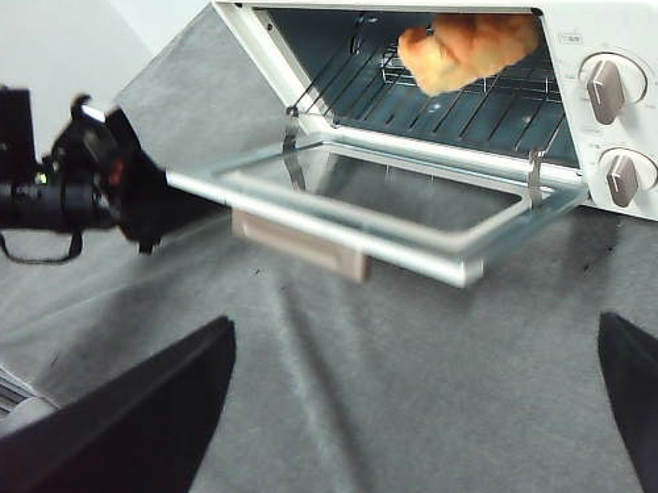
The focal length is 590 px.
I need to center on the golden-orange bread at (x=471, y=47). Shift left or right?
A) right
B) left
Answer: A
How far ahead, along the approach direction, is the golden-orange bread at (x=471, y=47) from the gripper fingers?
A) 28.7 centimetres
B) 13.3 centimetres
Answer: A
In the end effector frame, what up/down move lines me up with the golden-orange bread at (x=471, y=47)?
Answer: up: 2.0 centimetres
